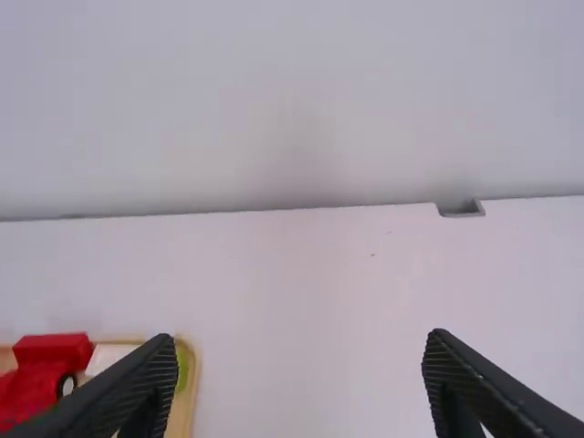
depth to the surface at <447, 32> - 36.6 cm
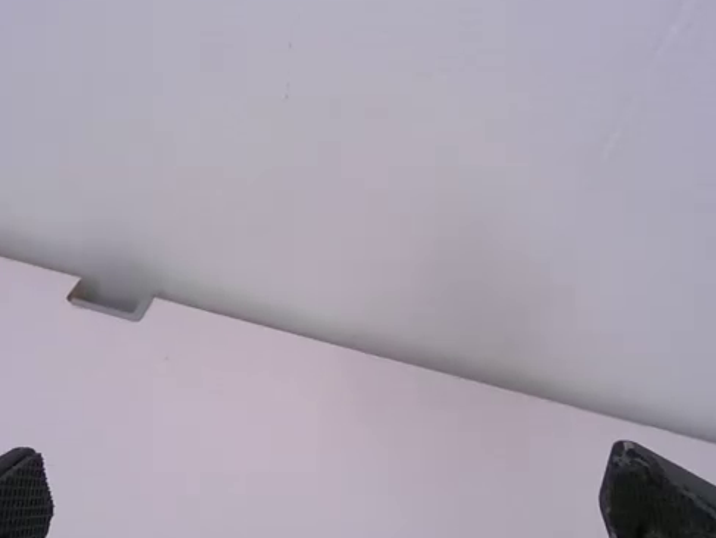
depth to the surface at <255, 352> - 46.2 cm
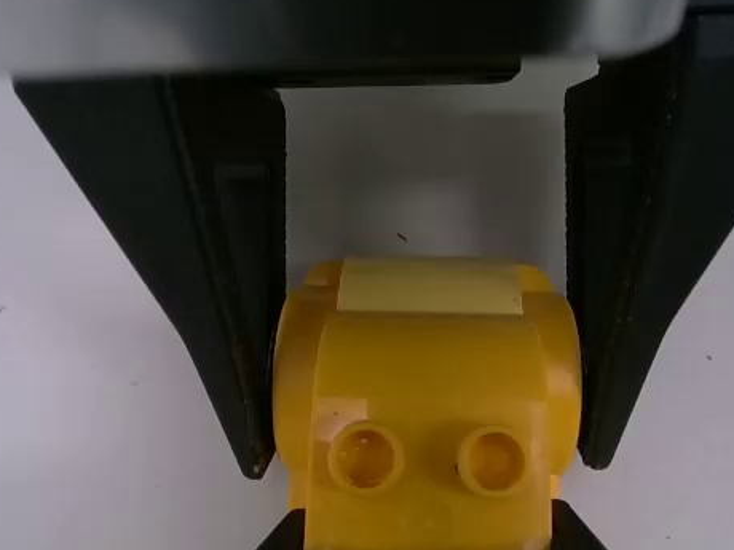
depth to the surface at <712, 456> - 12.8 cm
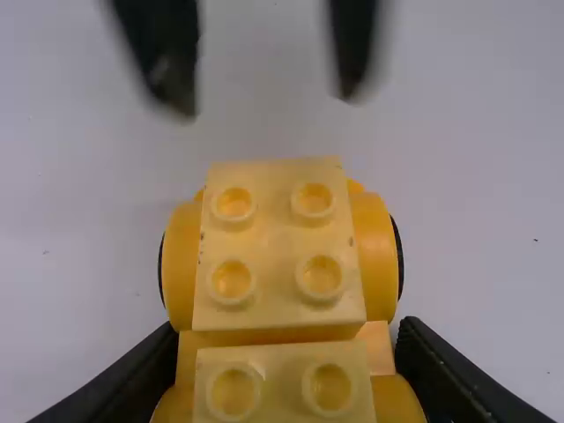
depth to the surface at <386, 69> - 15.2 cm
